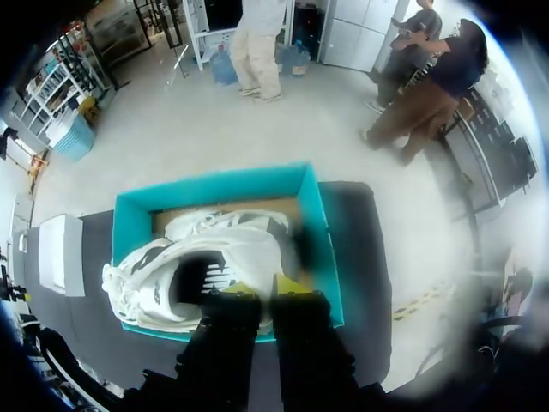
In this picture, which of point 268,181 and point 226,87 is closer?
point 268,181

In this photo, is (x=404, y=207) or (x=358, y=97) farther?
(x=358, y=97)

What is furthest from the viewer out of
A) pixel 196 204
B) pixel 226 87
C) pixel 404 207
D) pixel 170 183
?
pixel 226 87

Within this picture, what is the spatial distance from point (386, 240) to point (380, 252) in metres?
0.978

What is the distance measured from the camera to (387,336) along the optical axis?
339mm

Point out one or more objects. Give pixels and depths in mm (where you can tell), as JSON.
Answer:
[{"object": "open teal shoebox", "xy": [313, 223], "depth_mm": 330}, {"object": "white lace-up sneaker", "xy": [207, 258]}]

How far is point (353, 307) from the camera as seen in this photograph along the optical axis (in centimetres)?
37.2

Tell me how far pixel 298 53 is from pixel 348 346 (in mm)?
2236

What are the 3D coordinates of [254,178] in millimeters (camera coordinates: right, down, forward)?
(-27, -54, 329)

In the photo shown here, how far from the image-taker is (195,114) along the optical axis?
58.72 inches

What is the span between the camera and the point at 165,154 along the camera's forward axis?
1.353m

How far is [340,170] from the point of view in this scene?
1.330 metres

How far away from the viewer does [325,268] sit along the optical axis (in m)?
0.290

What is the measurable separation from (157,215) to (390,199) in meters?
1.569

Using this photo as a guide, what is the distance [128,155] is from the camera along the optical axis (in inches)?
53.74

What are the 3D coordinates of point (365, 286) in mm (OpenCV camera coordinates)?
(248, 200, 388)

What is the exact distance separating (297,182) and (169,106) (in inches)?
77.67

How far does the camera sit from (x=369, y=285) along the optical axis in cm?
38.8
